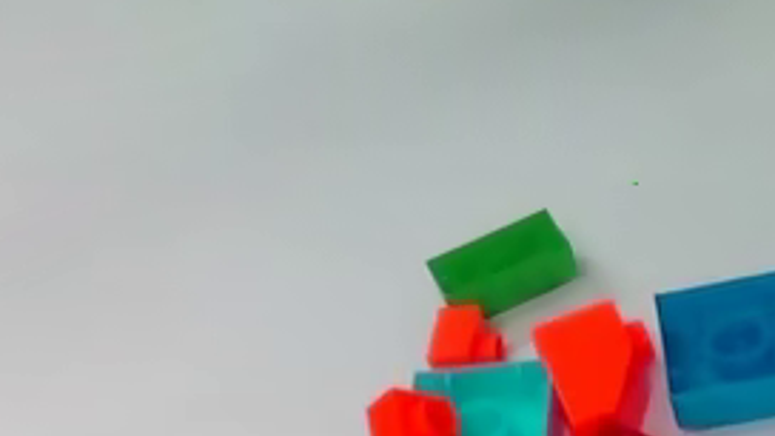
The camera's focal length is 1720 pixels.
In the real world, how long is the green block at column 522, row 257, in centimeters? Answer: 3.2 cm
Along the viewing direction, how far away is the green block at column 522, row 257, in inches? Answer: 15.6 in
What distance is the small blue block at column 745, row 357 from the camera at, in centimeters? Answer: 34.7 cm
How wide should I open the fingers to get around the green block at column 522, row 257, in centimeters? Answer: 1.7 cm
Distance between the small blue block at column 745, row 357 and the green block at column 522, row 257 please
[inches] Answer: 2.6 in
